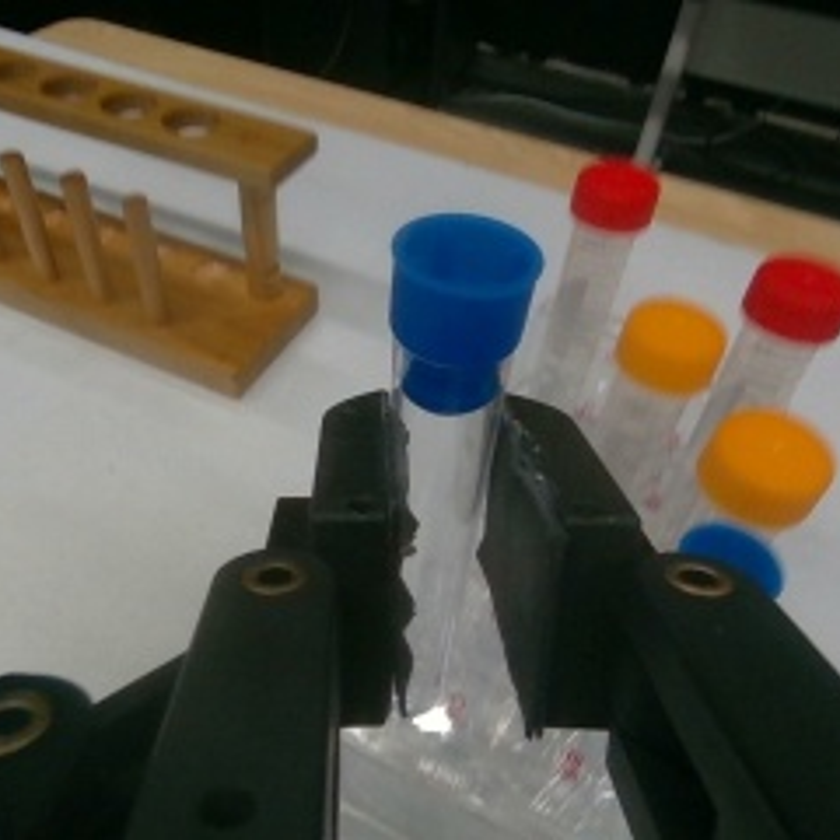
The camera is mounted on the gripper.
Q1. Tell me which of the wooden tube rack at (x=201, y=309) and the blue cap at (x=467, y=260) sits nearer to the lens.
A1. The blue cap.

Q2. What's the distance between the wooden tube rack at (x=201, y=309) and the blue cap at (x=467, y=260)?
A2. 26.6 cm.

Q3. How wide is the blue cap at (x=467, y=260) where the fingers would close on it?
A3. 1.1 cm.

